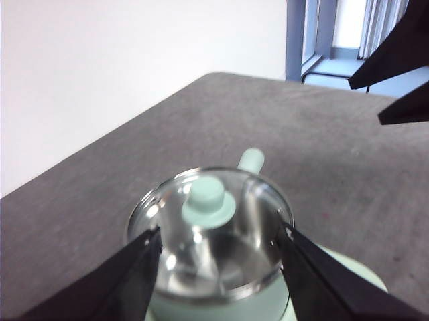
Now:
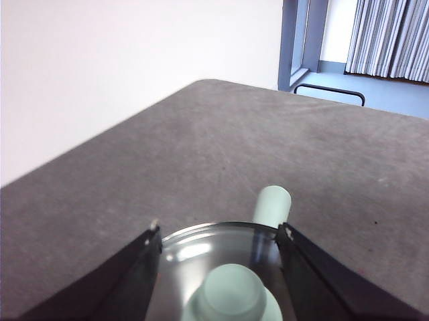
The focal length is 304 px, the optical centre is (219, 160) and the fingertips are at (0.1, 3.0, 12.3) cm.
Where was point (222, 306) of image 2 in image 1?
[200, 195]
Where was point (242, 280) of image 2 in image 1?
[212, 185]
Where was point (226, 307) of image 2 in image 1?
[202, 196]
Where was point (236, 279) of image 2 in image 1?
[209, 185]
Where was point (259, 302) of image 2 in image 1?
[221, 194]
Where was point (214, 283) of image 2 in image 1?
[196, 187]
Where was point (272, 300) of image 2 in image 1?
[229, 195]
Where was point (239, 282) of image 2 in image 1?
[210, 186]
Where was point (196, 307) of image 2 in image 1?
[189, 202]
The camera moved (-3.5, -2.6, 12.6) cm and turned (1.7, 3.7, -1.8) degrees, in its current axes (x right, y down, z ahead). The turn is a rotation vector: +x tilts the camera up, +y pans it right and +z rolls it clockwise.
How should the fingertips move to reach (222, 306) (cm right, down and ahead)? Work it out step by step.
Match in image 1: (200, 195)
Lens distortion: small
Without the rotation = (200, 195) rotated by (-1.7, -3.7, 1.8) degrees = (179, 203)
Shift in y = 203 - 306 = -103 px
Pixels from centre = 203 - 160 = 43 px
Depth = (focal length * move down - pixels from centre * move ahead) / shift = (304 * (-2.6) - 43 * 12.6) / (-103) = (-790.4 - 541.8) / (-103) = -1332.2 / (-103) = 12.9 cm
Right of the camera = (x - centre x) * depth / focal length = (222 - 219) * 12.9 / 304 = 0.1 cm
Down from the camera = (y - centre y) * depth / focal length = (306 - 160) * 12.9 / 304 = 6.2 cm
From the fingertips = (right, down, depth) - fingertips = (0.1, 6.2, 12.9) - (0.1, 3.0, 12.3) = (0.0, 3.2, 0.6) cm
Between the fingers? no
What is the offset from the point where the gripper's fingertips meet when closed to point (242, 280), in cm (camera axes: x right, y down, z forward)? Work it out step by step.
Match in image 1: (212, 185)
Lens distortion: small
Without the rotation = (212, 185) rotated by (-1.7, -3.7, 1.8) degrees = (191, 194)
Shift in y = 194 - 280 = -86 px
Pixels from centre = 194 - 160 = 34 px
Depth = (focal length * move down - pixels from centre * move ahead) / shift = (304 * (-2.6) - 34 * 12.6) / (-86) = (-790.4 - 428.4) / (-86) = -1218.8 / (-86) = 14.2 cm
Right of the camera = (x - centre x) * depth / focal length = (242 - 219) * 14.2 / 304 = 1.1 cm
Down from the camera = (y - centre y) * depth / focal length = (280 - 160) * 14.2 / 304 = 5.6 cm
From the fingertips = (right, down, depth) - fingertips = (1.1, 5.6, 14.2) - (0.1, 3.0, 12.3) = (1.0, 2.6, 1.9) cm
Between the fingers? no
